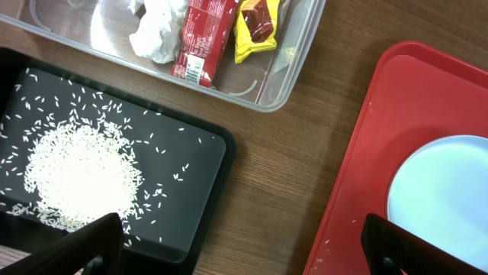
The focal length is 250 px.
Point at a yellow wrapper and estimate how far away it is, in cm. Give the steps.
Location: (256, 23)
Endpoints: (234, 31), (275, 31)
Size in the image = 275 - 234 = 41 px
Real size ≈ 4.6 cm
Distance from the camera = focal length · real size / size in the image = 250 · 4.6 / 41 = 28.0 cm
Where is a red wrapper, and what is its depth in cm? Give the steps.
Location: (209, 21)
Endpoints: (181, 30), (225, 44)
Size in the image = √((225 - 181)² + (44 - 30)²) = 46 px
Real size ≈ 4.7 cm
Distance from the camera = focal length · real size / size in the image = 250 · 4.7 / 46 = 25.5 cm
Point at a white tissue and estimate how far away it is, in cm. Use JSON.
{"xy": [155, 40], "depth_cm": 23.8}
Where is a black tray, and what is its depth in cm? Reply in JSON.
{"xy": [149, 258], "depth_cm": 29.2}
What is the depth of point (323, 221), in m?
0.310
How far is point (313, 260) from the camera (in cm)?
31.2
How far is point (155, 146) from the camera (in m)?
0.289
